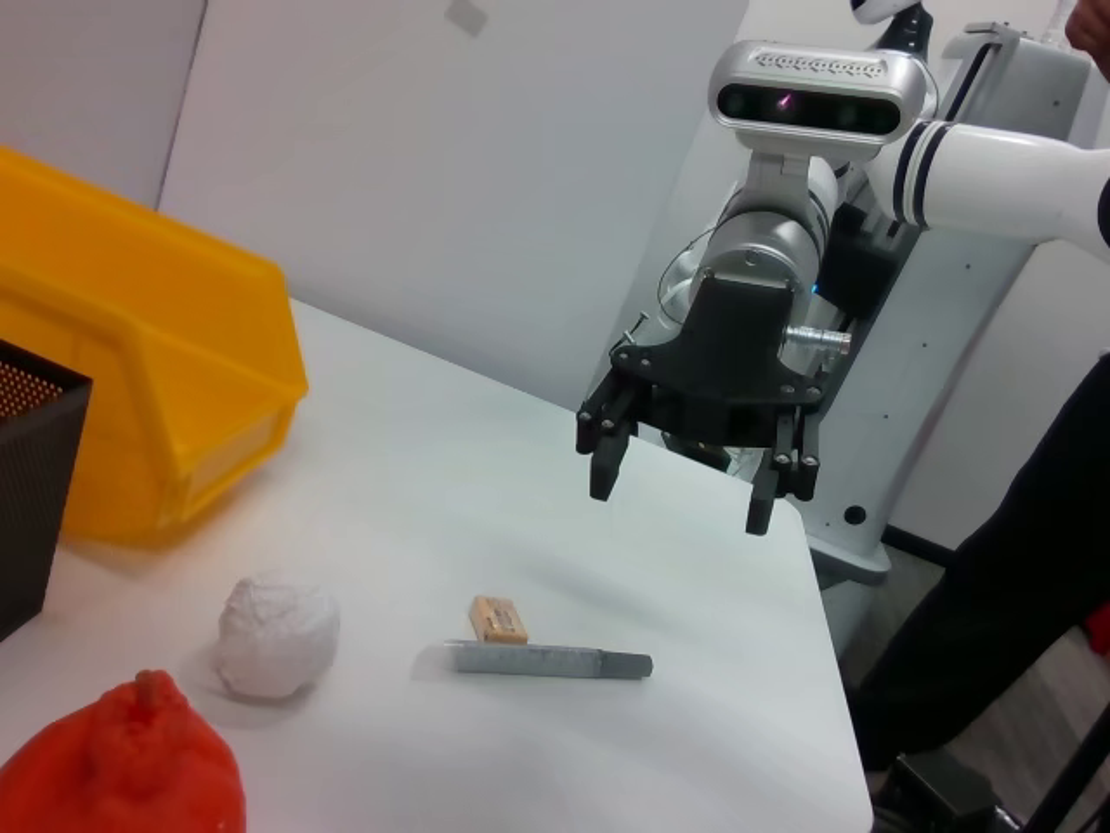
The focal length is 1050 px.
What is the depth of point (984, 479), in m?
2.866
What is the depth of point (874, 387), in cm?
203.1
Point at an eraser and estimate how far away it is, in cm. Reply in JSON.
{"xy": [498, 618], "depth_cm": 53.6}
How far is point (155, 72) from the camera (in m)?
0.800
